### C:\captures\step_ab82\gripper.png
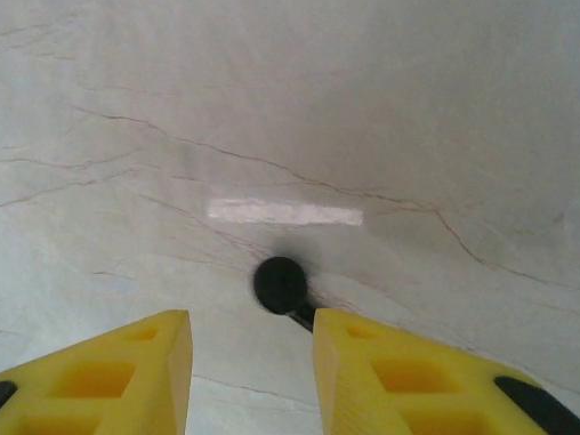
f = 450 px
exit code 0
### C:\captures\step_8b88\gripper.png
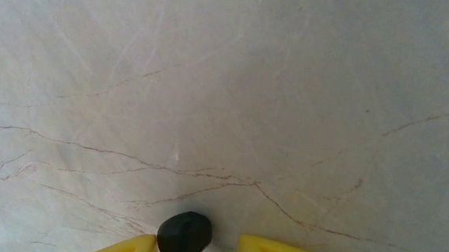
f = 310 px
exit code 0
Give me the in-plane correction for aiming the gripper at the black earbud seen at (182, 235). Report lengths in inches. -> Shift it 0.2 in to the left and 0.3 in up.
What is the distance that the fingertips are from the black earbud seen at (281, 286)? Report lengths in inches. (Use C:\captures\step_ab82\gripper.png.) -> Roughly 1.2 in.
